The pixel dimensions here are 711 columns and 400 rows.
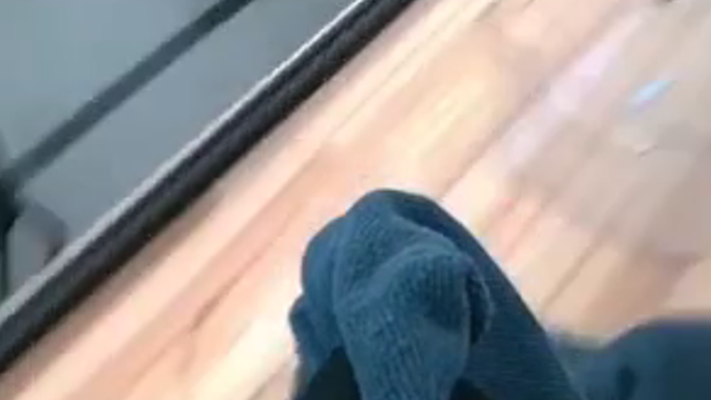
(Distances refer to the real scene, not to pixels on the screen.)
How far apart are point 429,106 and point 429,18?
96 millimetres

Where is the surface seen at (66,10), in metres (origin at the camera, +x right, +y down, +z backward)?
(-0.786, -0.511, -2.135)

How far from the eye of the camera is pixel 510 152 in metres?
0.530

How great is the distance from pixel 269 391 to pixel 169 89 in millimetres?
1575

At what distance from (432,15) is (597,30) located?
0.405 ft

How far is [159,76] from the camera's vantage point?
1.937 meters

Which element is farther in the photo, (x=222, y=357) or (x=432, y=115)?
(x=432, y=115)

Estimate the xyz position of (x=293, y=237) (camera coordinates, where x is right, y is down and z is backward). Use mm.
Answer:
(-40, 24, -498)

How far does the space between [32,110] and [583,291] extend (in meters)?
1.718

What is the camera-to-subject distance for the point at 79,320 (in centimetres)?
47.0

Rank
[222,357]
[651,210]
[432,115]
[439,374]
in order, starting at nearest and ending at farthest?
1. [439,374]
2. [222,357]
3. [651,210]
4. [432,115]

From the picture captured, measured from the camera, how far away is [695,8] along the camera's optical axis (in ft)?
1.998

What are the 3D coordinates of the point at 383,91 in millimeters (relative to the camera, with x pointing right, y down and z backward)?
(19, -77, -577)

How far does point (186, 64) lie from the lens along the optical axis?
195.7cm

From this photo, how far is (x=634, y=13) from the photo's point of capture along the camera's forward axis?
611 mm

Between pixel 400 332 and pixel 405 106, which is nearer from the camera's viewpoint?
pixel 400 332

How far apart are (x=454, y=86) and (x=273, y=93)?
0.129 metres

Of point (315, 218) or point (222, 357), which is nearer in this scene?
point (222, 357)

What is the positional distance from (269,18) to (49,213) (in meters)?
0.760

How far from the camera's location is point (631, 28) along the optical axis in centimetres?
60.1

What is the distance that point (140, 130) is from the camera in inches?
71.75

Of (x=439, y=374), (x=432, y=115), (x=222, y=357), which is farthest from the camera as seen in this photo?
(x=432, y=115)

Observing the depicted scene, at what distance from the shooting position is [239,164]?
1.775ft
